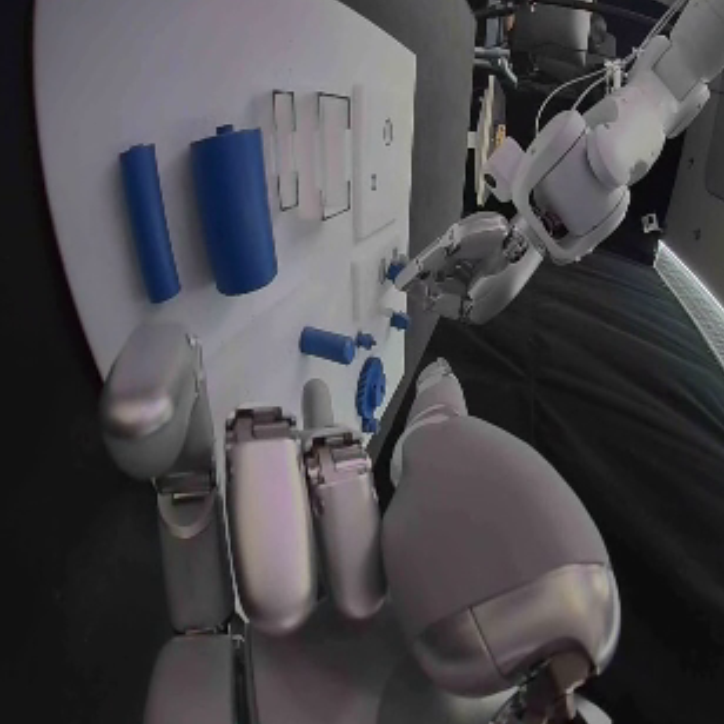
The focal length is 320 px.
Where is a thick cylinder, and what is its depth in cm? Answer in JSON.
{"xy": [231, 186], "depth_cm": 10.7}
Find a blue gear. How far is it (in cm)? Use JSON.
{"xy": [372, 384], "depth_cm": 35.8}
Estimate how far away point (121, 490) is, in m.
0.108
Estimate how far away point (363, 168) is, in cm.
24.0
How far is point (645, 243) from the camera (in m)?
2.498
